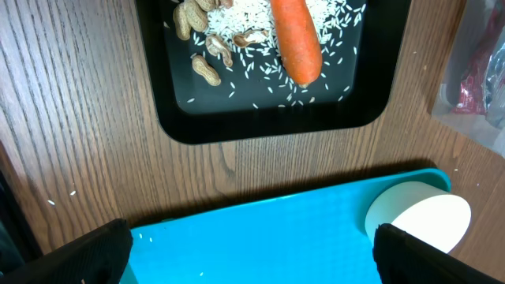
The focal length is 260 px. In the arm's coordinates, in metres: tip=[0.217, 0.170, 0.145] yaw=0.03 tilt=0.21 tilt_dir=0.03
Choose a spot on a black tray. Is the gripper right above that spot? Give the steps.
Black tray: pixel (223, 118)
Going straight down, the gripper lands at: (217, 107)
Error right in the image ≈ 0.006 m
Error up in the image ≈ -0.009 m
Image right, in the arm's axes = (cos(yaw), sin(yaw)) = (cos(0.03), sin(0.03)) = (1.000, 0.030)
Image up, in the arm's axes = (-sin(yaw), cos(yaw)) = (-0.030, 1.000)
Move = error right * image right + error up * image up = 0.006 * (1.000, 0.030) + (-0.009) * (-0.030, 1.000) = (0.006, -0.009) m
Goal = tip + move = (0.217, 0.170) + (0.006, -0.009) = (0.223, 0.161) m
Distance to move = sqrt(0.006^2 + (-0.009)^2) = 0.011 m
Lined up (within 0.02 m)? 0.011 < 0.02, so yes
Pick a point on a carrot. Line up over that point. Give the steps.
Carrot: pixel (297, 34)
Going straight down, the gripper lands at: (217, 107)
Error right in the image ≈ 0.059 m
Error up in the image ≈ 0.062 m
Image right, in the arm's axes = (cos(yaw), sin(yaw)) = (cos(0.03), sin(0.03)) = (1.000, 0.030)
Image up, in the arm's axes = (-sin(yaw), cos(yaw)) = (-0.030, 1.000)
Move = error right * image right + error up * image up = 0.059 * (1.000, 0.030) + 0.062 * (-0.030, 1.000) = (0.057, 0.064) m
Goal = tip + move = (0.217, 0.170) + (0.057, 0.064) = (0.274, 0.234) m
Distance to move = sqrt(0.057^2 + 0.064^2) = 0.086 m
Lined up before moving (within 0.02 m)? 0.086 >= 0.02, so no
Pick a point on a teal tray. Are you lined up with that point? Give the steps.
Teal tray: pixel (289, 239)
Going straight down, the gripper lands at: (217, 107)
Error right in the image ≈ 0.082 m
Error up in the image ≈ -0.179 m
Image right, in the arm's axes = (cos(yaw), sin(yaw)) = (cos(0.03), sin(0.03)) = (1.000, 0.030)
Image up, in the arm's axes = (-sin(yaw), cos(yaw)) = (-0.030, 1.000)
Move = error right * image right + error up * image up = 0.082 * (1.000, 0.030) + (-0.179) * (-0.030, 1.000) = (0.087, -0.177) m
Goal = tip + move = (0.217, 0.170) + (0.087, -0.177) = (0.304, -0.007) m
Distance to move = sqrt(0.087^2 + (-0.177)^2) = 0.197 m
Lined up (within 0.02 m)? 0.197 >= 0.02, so no
